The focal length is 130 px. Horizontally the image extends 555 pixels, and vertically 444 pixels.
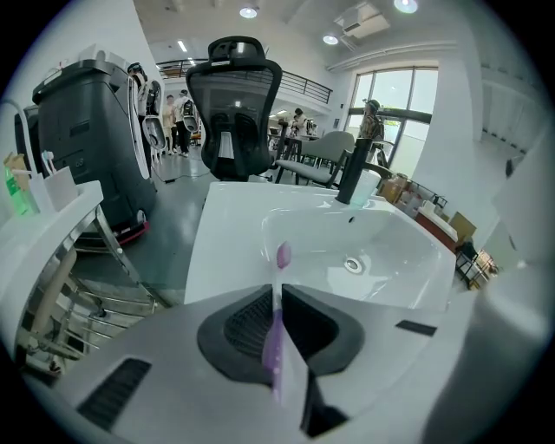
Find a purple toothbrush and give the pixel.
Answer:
(276,322)

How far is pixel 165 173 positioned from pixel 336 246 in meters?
2.230

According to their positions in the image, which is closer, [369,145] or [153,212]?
[369,145]

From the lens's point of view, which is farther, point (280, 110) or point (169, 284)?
point (280, 110)

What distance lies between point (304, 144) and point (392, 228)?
3.079 feet

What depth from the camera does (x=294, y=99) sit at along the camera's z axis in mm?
3903

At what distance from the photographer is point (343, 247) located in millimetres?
369

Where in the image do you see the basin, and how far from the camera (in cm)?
(355, 252), 37.0 cm

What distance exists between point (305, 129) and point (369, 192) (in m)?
3.481

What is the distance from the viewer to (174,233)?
74.0 cm

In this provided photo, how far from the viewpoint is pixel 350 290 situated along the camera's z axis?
249mm

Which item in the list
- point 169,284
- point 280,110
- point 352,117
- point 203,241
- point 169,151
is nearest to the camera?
point 203,241

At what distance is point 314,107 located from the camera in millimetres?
4123

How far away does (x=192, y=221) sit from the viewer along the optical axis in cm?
86.8

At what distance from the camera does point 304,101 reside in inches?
156.66

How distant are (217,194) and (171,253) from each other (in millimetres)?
664

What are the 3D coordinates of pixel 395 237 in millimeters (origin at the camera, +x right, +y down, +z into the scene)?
(432, 59, 375)

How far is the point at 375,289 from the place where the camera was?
26.2cm

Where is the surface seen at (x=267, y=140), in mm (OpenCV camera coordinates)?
(-52, -487, 724)
